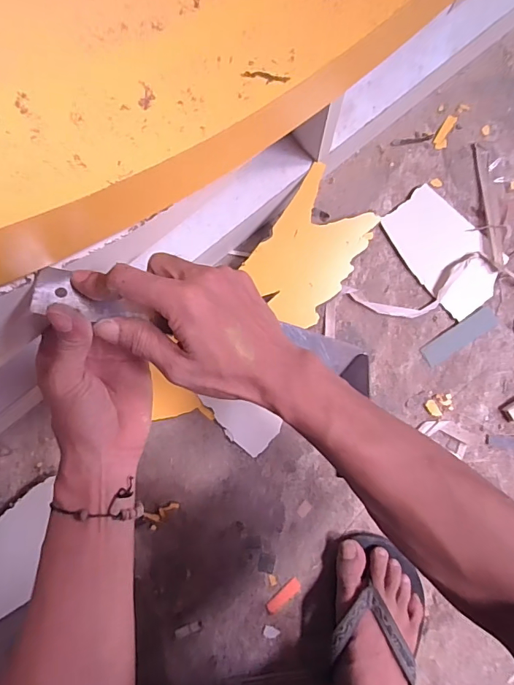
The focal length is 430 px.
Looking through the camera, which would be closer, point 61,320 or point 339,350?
point 61,320

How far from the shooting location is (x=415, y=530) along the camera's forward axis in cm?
29.5

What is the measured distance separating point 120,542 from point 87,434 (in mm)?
82

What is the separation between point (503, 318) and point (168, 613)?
571 mm

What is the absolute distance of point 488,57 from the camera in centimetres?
58.7

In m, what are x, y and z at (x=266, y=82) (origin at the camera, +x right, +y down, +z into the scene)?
(0.007, -0.177, 0.294)

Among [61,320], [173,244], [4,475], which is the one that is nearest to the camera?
[61,320]

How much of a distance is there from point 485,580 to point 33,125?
397 millimetres

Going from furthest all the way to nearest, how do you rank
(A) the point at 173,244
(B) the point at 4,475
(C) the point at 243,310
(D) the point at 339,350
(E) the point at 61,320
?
1. (B) the point at 4,475
2. (A) the point at 173,244
3. (D) the point at 339,350
4. (C) the point at 243,310
5. (E) the point at 61,320

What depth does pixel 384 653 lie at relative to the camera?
1.564 feet

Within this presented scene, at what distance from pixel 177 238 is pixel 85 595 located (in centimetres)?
37.5

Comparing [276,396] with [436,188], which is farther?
[436,188]

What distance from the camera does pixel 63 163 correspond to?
0.828ft

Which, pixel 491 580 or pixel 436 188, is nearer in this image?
pixel 491 580

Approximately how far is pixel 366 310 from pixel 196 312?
13.95 inches

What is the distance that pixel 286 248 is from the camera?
21.36 inches

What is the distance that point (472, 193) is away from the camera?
1.896 feet

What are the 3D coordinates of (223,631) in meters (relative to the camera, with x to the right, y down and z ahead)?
(-0.043, 0.363, 0.542)

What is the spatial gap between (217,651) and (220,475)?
0.712 ft

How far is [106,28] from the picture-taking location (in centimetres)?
28.7

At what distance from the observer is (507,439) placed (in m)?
0.562

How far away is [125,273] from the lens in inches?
10.87

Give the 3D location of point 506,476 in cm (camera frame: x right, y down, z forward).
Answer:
(31.7, 17.0, 54.8)
